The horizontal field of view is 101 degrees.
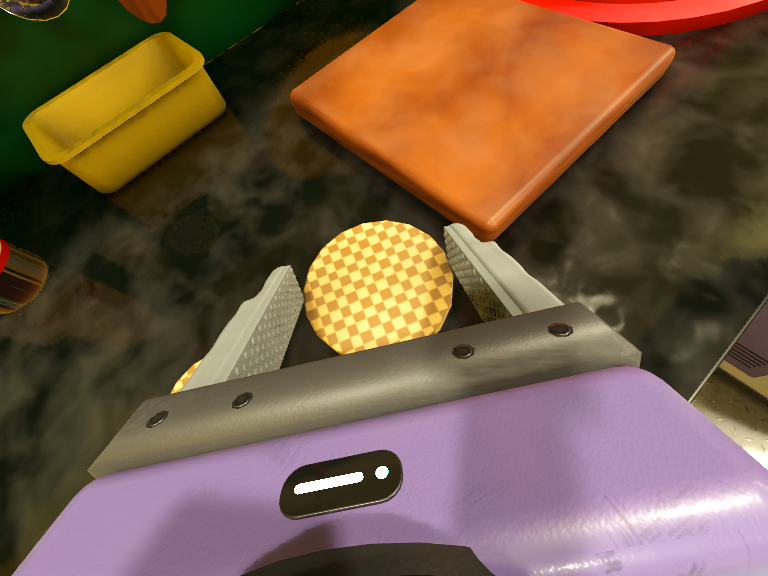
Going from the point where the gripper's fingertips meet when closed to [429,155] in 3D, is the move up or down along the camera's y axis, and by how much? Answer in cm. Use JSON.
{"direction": "up", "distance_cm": 9.3}

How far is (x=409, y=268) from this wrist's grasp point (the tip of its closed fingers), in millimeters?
23

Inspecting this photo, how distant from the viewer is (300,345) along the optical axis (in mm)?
236

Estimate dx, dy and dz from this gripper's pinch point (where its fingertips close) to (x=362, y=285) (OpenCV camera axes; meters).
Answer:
(-0.005, 0.012, 0.002)

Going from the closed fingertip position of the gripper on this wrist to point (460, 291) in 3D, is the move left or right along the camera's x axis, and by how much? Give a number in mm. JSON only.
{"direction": "right", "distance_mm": 64}

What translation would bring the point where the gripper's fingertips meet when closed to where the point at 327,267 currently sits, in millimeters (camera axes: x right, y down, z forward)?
(-27, 1, 11)

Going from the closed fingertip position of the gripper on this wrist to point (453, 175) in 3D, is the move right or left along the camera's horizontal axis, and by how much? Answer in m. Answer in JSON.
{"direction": "right", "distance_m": 0.061}

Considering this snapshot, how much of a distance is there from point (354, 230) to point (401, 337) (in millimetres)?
77

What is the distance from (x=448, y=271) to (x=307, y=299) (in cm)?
8.4

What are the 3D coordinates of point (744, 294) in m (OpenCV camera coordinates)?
(0.229, 0.004, 0.202)

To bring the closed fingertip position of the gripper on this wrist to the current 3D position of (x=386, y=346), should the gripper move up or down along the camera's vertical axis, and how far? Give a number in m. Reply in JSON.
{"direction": "down", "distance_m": 0.028}

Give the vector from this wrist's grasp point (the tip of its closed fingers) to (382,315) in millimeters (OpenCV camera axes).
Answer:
(7, 29, -8)

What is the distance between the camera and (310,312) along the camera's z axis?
0.607 feet

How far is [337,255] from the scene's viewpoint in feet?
0.650

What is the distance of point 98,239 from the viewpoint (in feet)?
1.045

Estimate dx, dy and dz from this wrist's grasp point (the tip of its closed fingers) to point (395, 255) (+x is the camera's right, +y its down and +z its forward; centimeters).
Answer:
(1.5, -0.6, 0.6)

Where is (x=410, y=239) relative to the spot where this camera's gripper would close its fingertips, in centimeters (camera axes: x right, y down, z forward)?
(2.4, -1.6, 0.9)

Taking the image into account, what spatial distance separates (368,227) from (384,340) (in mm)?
75

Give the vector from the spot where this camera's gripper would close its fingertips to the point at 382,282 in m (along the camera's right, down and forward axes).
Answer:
(0.007, 0.010, 0.000)

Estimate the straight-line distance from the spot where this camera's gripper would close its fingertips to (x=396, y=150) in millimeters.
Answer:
129
